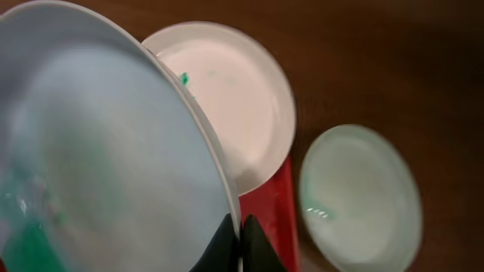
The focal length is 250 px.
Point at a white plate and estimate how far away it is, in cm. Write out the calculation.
Position in the image: (237, 85)
Edges: (190, 22), (281, 163)
Size in the image = sqrt((281 - 190)^2 + (163 - 22)^2) = 168 px
Actual size ≈ 18.3 cm
Depth = focal length * actual size / size in the image = 250 * 18.3 / 168 = 27.2 cm
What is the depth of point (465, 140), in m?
0.466
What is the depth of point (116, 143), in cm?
12.3
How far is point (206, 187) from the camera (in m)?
0.108
